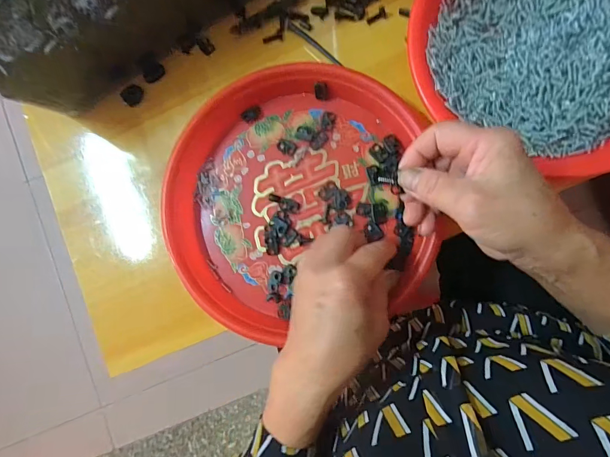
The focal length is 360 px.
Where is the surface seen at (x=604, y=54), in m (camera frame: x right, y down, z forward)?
(0.229, -0.134, 0.269)

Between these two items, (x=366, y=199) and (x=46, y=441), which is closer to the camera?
(x=366, y=199)

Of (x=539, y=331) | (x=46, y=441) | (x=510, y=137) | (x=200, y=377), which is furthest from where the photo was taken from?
(x=46, y=441)

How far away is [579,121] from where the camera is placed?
27.9 cm

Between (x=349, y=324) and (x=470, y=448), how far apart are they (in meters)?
0.089

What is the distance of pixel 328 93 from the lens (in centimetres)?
32.6

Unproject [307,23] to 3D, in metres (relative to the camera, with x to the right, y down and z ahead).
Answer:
(0.003, -0.194, 0.343)

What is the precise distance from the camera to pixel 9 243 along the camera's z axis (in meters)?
1.412

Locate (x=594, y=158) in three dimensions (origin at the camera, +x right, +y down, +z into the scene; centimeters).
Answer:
(23.6, -5.7, 28.6)

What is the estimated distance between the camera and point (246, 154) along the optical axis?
342 mm

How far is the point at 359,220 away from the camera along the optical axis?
320 mm

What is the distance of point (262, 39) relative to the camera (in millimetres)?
349

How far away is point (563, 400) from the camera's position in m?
0.172

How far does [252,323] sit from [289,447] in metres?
0.102

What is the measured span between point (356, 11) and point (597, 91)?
212 millimetres

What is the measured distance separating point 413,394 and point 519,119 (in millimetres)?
232

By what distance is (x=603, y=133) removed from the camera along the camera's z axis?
0.283 meters

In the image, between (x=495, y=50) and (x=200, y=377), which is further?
(x=200, y=377)

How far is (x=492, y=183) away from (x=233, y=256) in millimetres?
224

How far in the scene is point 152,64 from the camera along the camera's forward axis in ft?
1.192

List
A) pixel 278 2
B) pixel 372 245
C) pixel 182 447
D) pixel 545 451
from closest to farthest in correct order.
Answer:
pixel 545 451, pixel 372 245, pixel 278 2, pixel 182 447

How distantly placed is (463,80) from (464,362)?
0.226m

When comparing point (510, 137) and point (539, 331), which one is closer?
point (510, 137)
